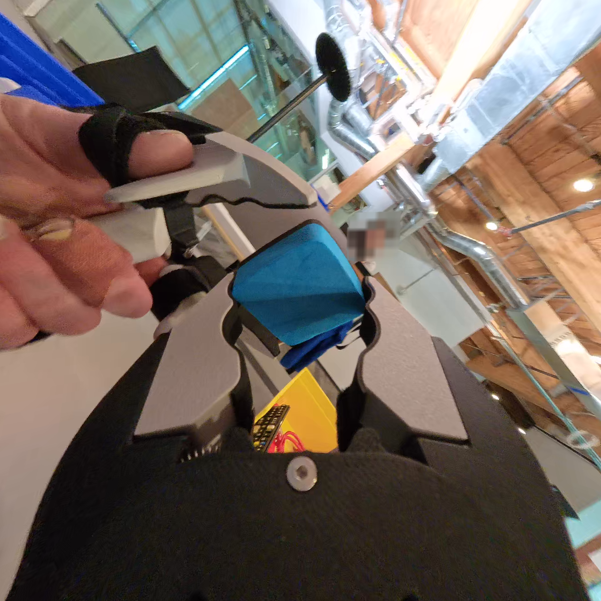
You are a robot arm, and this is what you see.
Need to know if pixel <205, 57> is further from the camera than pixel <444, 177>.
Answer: Yes.
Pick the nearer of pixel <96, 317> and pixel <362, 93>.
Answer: Pixel <96, 317>.
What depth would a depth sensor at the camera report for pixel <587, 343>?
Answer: 3.45 metres.
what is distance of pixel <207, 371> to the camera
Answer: 0.08 metres.
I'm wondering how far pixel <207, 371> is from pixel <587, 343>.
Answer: 5.23 metres.
